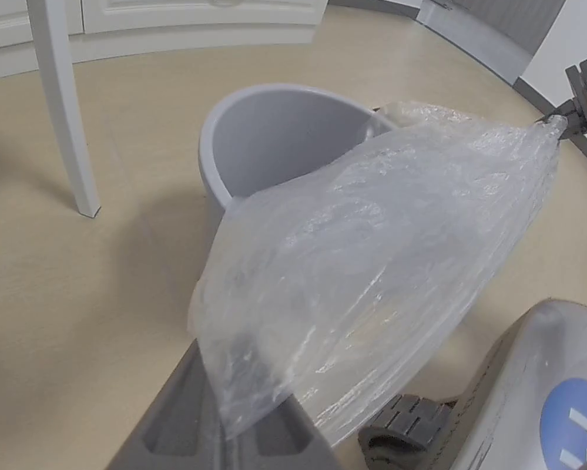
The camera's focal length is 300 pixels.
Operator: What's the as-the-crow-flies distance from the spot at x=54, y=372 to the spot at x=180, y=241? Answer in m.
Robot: 0.239 m.
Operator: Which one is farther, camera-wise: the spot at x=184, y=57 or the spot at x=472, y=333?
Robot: The spot at x=184, y=57.
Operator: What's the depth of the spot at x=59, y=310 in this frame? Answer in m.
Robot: 0.305 m.
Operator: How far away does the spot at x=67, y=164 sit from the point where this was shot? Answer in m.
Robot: 0.297 m.
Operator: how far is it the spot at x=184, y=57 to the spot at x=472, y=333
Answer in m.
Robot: 0.924 m.
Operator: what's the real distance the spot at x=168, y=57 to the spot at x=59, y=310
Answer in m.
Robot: 0.703 m.
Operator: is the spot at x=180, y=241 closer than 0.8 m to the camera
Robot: Yep.
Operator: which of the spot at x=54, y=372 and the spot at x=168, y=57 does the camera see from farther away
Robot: The spot at x=168, y=57.
